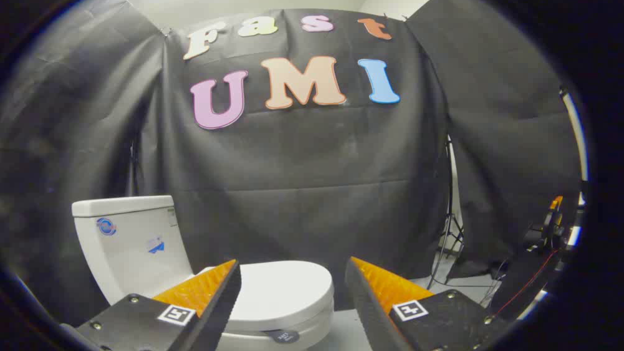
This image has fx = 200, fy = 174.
* **distance the light stand @ column 447, row 232 to the tank @ column 129, row 246 (centimetres):** 124
* **the light stand @ column 447, row 232 depth (centimetres):** 84
* **pixel column 368, row 192-the tank @ column 129, row 246 closer to camera:** tank @ column 129, row 246
* **pixel column 427, row 162 depth (centimetres):** 80
* **pixel column 340, row 120 depth estimate (centimetres):** 81
* **pixel column 160, row 81 distance from viewpoint (centimetres):** 75
* **measured distance pixel column 233, row 191 to pixel column 301, row 52 (centimetres):** 79
